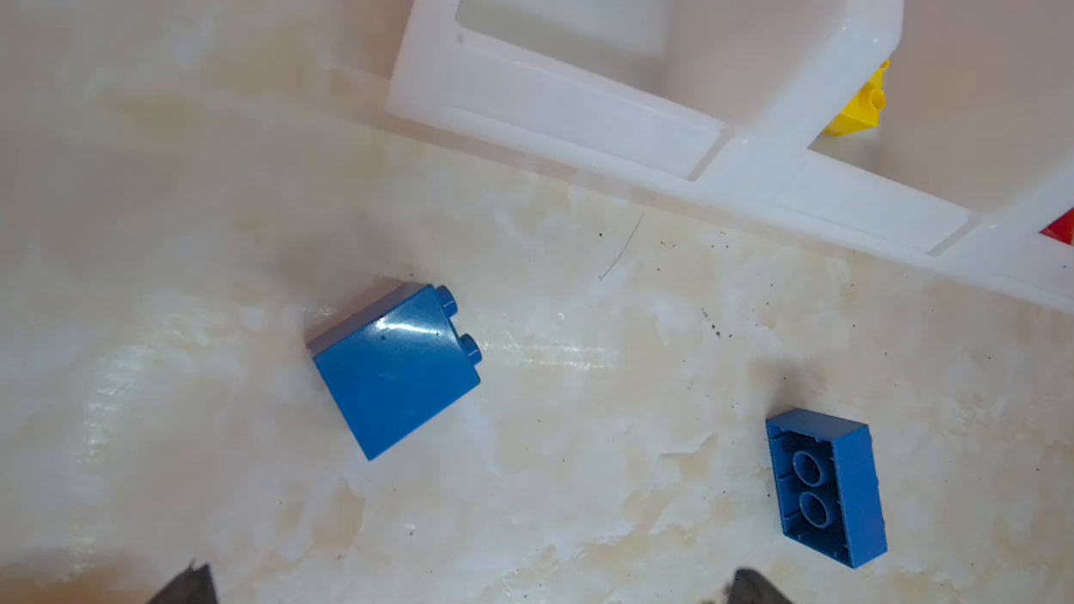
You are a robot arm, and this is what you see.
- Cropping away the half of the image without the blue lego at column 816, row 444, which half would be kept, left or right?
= right
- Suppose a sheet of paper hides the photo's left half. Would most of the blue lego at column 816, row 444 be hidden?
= no
